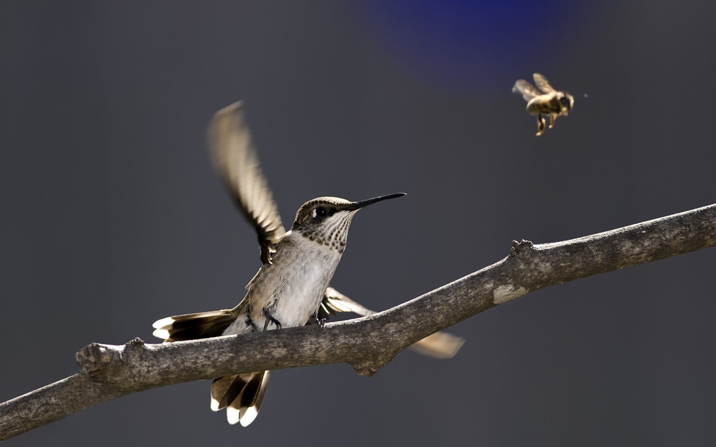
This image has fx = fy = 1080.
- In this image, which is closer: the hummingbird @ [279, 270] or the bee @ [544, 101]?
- The bee.
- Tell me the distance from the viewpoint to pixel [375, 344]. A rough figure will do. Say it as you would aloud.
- Twenty-three centimetres.
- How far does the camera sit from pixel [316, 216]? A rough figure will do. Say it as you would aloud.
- Twenty-seven centimetres.
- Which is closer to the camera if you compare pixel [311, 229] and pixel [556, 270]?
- Pixel [556, 270].
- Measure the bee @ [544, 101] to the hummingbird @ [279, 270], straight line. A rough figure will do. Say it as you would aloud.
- Eight centimetres.
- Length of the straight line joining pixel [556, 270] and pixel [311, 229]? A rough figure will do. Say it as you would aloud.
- Seven centimetres.
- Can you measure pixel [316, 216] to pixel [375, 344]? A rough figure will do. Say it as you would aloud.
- Five centimetres.
